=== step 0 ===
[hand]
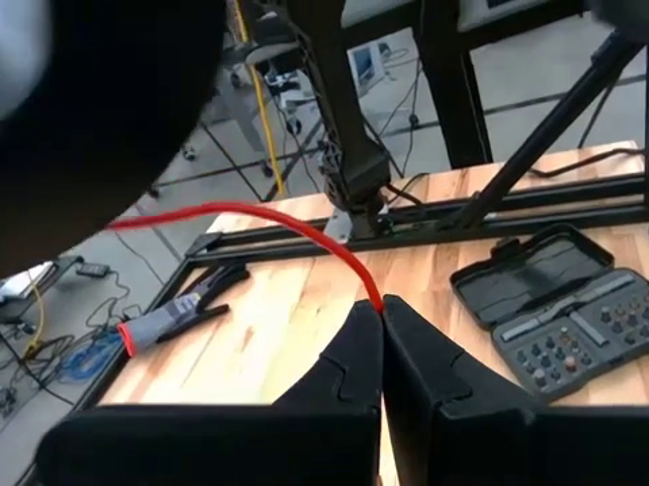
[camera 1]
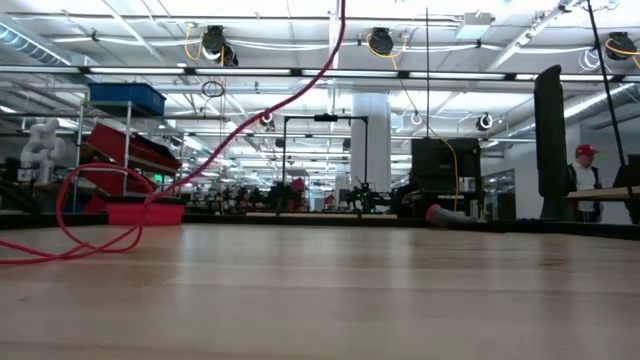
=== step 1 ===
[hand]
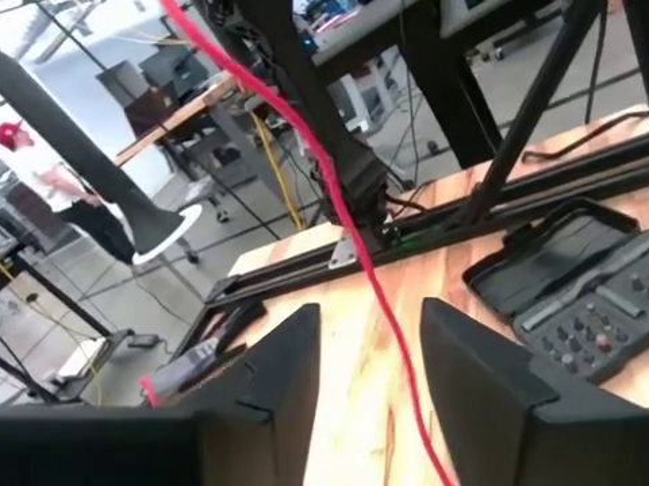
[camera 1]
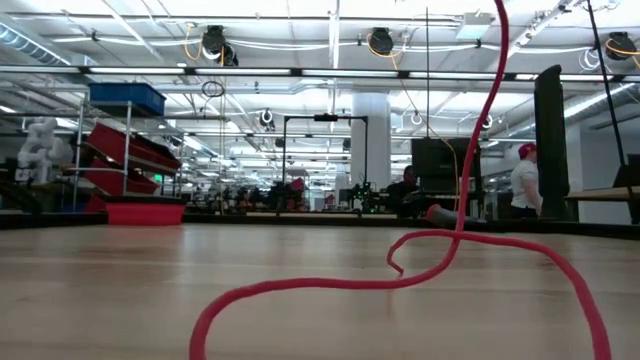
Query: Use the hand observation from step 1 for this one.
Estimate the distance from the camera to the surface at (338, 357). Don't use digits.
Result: Fifty-three centimetres
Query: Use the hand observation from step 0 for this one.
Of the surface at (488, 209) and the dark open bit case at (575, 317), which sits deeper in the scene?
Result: The surface at (488, 209)
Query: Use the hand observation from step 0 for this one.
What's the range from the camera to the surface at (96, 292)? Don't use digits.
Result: Two hundred seventy-two centimetres
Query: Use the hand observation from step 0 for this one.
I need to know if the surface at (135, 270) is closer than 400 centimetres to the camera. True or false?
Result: True
